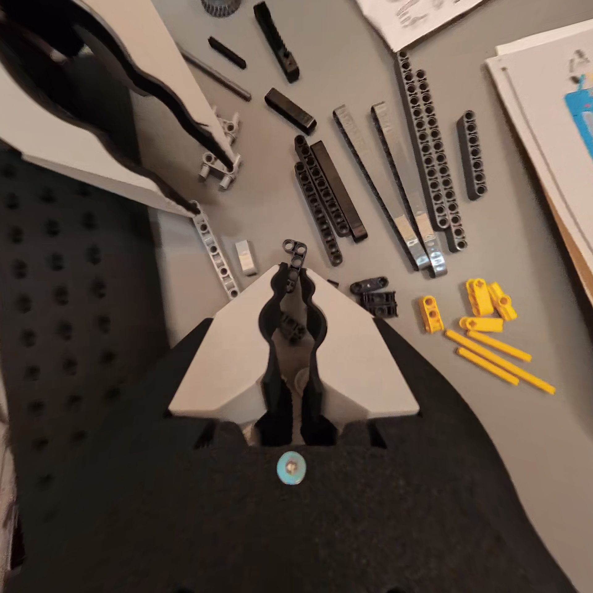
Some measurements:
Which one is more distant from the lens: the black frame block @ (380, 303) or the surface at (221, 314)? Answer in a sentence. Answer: Of the black frame block @ (380, 303) and the surface at (221, 314), the one farther from the camera is the black frame block @ (380, 303).
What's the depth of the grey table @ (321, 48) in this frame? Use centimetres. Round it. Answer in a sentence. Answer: The grey table @ (321, 48) lies at roughly 17 cm from the camera.
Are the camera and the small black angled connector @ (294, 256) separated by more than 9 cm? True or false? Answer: true
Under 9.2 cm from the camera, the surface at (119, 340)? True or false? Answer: false
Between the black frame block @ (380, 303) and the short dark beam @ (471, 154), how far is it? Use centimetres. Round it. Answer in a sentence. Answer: The distance of the short dark beam @ (471, 154) from the black frame block @ (380, 303) is about 11 cm.
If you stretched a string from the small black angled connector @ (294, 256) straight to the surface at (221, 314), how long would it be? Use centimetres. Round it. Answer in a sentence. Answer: From the small black angled connector @ (294, 256) to the surface at (221, 314) it is 8 cm.
